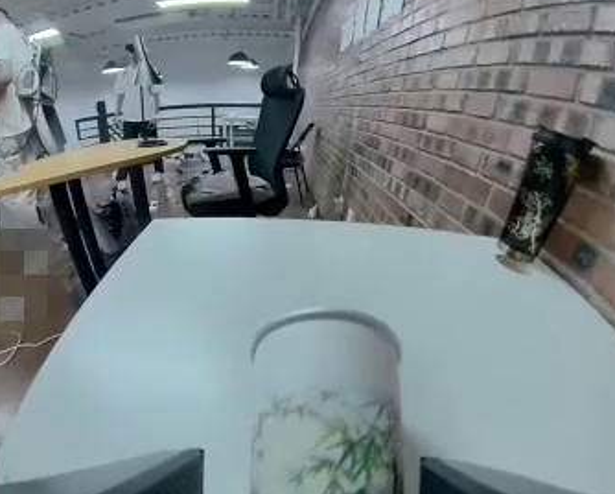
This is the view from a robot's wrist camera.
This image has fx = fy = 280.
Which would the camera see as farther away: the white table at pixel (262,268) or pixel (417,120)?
pixel (417,120)

